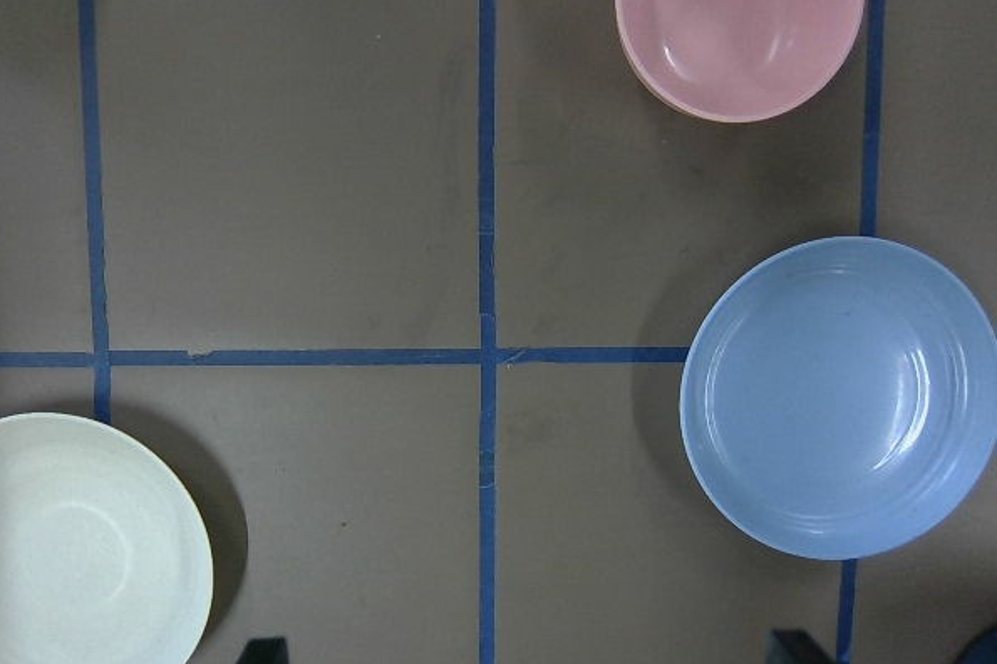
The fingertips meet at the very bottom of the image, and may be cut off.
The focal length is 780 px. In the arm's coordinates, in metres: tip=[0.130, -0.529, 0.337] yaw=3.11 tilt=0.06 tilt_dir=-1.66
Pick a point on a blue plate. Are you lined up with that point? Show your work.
Blue plate: at (838, 388)
Going straight down, the gripper lands at: (483, 435)
Gap right in the picture ~ 0.227 m
Gap up in the picture ~ 0.026 m
Picture right, in the arm's axes = (cos(yaw), sin(yaw)) = (cos(3.11), sin(3.11)) = (-1.000, 0.032)
Picture up, in the arm's axes = (-sin(yaw), cos(yaw)) = (-0.032, -1.000)
Move = gap right * picture right + gap up * picture up = 0.227 * (-1.000, 0.032) + 0.026 * (-0.032, -1.000) = (-0.228, -0.019) m
New position = tip + move = (0.130, -0.529) + (-0.228, -0.019) = (-0.098, -0.548) m
Distance to move = sqrt((-0.228)**2 + (-0.019)**2) = 0.229 m
Lined up (within 0.02 m)? 0.229 >= 0.02, so no
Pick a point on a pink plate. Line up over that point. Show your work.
Pink plate: at (731, 44)
Going straight down, the gripper lands at: (483, 435)
Gap right in the picture ~ 0.155 m
Gap up in the picture ~ 0.236 m
Picture right, in the arm's axes = (cos(yaw), sin(yaw)) = (cos(3.11), sin(3.11)) = (-1.000, 0.032)
Picture up, in the arm's axes = (-sin(yaw), cos(yaw)) = (-0.032, -1.000)
Move = gap right * picture right + gap up * picture up = 0.155 * (-1.000, 0.032) + 0.236 * (-0.032, -1.000) = (-0.163, -0.231) m
New position = tip + move = (0.130, -0.529) + (-0.163, -0.231) = (-0.033, -0.760) m
Distance to move = sqrt((-0.163)**2 + (-0.231)**2) = 0.283 m
Lined up before moving (within 0.02 m)? 0.283 >= 0.02, so no
